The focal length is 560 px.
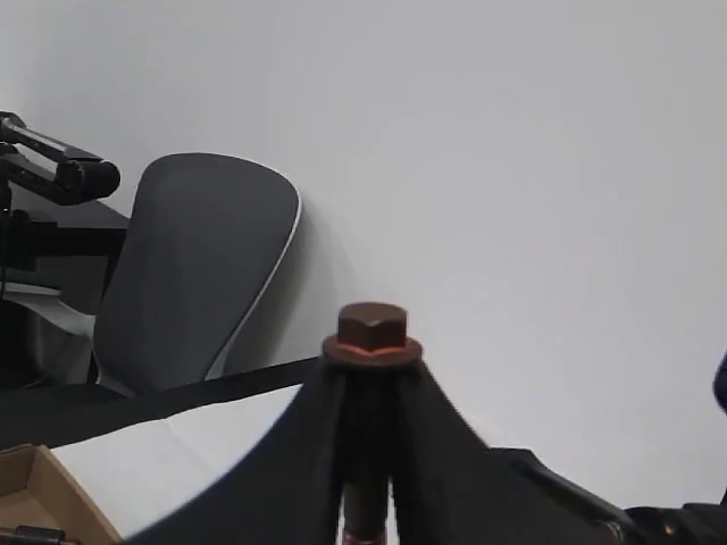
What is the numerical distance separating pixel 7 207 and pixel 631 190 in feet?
3.860

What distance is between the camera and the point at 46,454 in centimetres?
47.4

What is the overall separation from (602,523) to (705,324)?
1.953 ft

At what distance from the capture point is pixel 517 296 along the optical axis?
79.0 centimetres

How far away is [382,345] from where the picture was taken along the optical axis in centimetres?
10.4

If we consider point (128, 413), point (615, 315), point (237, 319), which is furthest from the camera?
point (237, 319)

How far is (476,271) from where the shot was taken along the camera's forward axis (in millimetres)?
826

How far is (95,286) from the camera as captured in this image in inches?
54.13

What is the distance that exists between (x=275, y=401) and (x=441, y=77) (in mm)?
523

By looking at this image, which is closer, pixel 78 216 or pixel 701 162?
pixel 701 162

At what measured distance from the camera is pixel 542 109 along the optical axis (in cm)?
75.6

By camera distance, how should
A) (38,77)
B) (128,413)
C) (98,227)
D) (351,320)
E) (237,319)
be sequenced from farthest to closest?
(38,77), (98,227), (237,319), (128,413), (351,320)

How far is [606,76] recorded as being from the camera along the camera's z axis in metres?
0.707

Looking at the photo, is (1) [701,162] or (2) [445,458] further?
(1) [701,162]

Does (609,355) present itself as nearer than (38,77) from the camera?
Yes

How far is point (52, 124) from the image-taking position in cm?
162.5

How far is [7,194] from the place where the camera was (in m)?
1.175

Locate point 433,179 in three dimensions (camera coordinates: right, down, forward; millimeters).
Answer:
(106, -105, 862)

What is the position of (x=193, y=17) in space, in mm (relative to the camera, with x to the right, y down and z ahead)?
(-364, -492, 1206)

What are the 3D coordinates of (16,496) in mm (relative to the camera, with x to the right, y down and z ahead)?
(-290, 208, 471)

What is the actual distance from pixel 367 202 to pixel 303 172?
0.522ft

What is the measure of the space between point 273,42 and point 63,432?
762 mm

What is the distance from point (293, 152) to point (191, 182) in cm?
25.0
